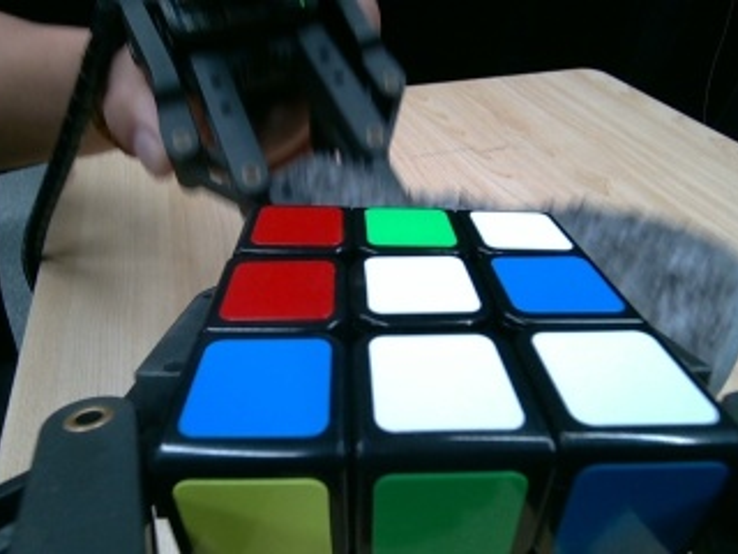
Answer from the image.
Find the real distance, not the image one, between the spot at <616, 338> and the cube at pixel <434, 370>. In millimeters, please. Answer in JSON.
Answer:
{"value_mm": 27}
At what distance from the camera does the cube at pixel <434, 370> appear, in millimeters? Answer in JSON.
Answer:
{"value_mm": 66}
Give the depth of the spot at <305, 245> relative to the camera. In millimeters, please. Answer in JSON.
Answer:
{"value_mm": 91}
Between the spot at <480, 395> and the spot at <287, 95>, what's closest to the camera? Answer in JSON.
Answer:
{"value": "spot at <480, 395>"}
Check whether the distance from the camera to the spot at <305, 296> exceeds 130mm. Answer in JSON.
Answer:
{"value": false}
So is the spot at <593, 49> further from the camera than 500mm, would you say? Answer in JSON.
Answer:
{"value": true}
In this picture, how far from the camera is the spot at <388, 109>, in millimeters? Answer in JSON.
Answer:
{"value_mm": 162}
